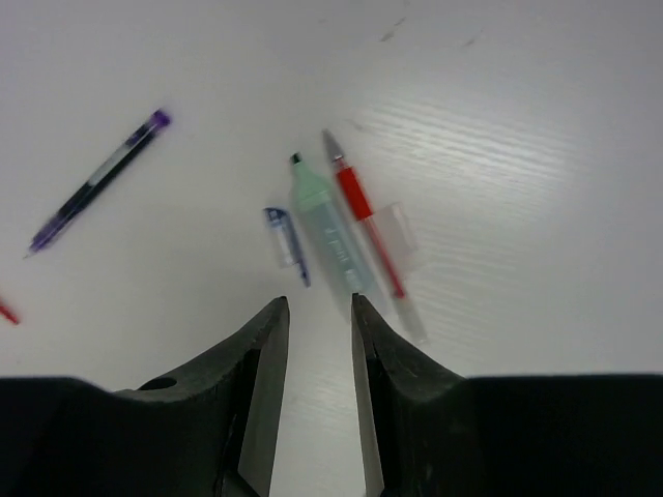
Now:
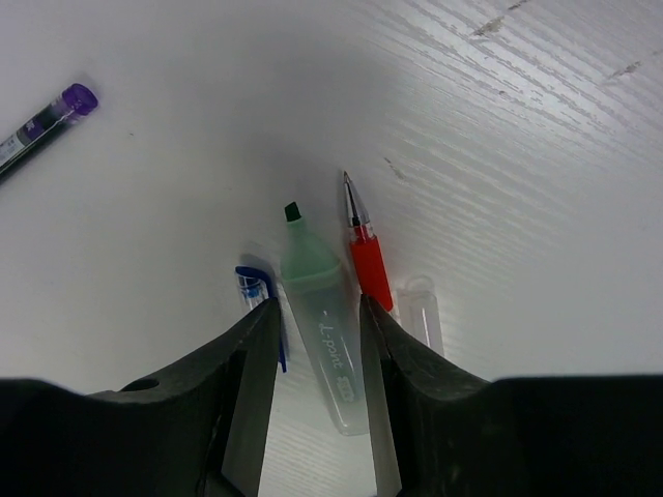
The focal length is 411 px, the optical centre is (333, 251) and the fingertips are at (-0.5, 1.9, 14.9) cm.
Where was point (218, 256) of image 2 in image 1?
[249, 203]
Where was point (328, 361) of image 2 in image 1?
[335, 260]
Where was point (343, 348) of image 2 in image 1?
[347, 245]
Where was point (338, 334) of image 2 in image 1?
[340, 235]
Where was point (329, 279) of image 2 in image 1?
[325, 196]
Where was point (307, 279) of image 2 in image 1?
[310, 199]
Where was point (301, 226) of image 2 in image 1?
[303, 166]
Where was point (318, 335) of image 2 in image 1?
[324, 240]
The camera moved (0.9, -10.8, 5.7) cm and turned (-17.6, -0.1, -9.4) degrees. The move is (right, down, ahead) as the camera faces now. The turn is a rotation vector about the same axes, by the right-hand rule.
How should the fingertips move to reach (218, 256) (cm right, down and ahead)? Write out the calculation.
Same point in image 1: (249, 203)
Lens distortion: small
With the camera's turn undone = (249, 203) rotated by (17.6, 0.1, 9.4) degrees = (263, 51)
Parallax in y = 51 - 256 = -205 px
Pixels from centre = 51 - 251 = -200 px
Depth = (focal length * move down - pixels from centre * move ahead) / parallax = (411 * (-10.8) - (-200) * 5.7) / (-205) = (-4438.8 - (-1140)) / (-205) = -3298.8 / (-205) = 16.1 cm
Right of the camera = (x - centre x) * depth / focal length = (218 - 333) * 16.1 / 411 = -4.5 cm
Down from the camera = (y - centre y) * depth / focal length = (256 - 251) * 16.1 / 411 = 0.2 cm
Offset = (right, down, depth) - fingertips = (-4.5, 0.2, 16.1) - (-0.5, 1.9, 14.9) = (-4.0, -1.7, 1.2) cm
Would closing now pinch that exact spot? no
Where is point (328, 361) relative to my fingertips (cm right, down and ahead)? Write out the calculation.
Same point in image 1: (335, 260)
Lens distortion: small
With the camera's turn undone = (335, 260) rotated by (17.6, 0.1, 9.4) degrees = (345, 131)
Parallax in y = 131 - 361 = -230 px
Pixels from centre = 131 - 251 = -120 px
Depth = (focal length * move down - pixels from centre * move ahead) / parallax = (411 * (-10.8) - (-120) * 5.7) / (-230) = (-4438.8 - (-684)) / (-230) = -3754.8 / (-230) = 16.3 cm
Right of the camera = (x - centre x) * depth / focal length = (328 - 333) * 16.3 / 411 = -0.2 cm
Down from the camera = (y - centre y) * depth / focal length = (361 - 251) * 16.3 / 411 = 4.4 cm
Offset = (right, down, depth) - fingertips = (-0.2, 4.4, 16.3) - (-0.5, 1.9, 14.9) = (0.3, 2.5, 1.4) cm
Would closing now pinch that exact spot? no
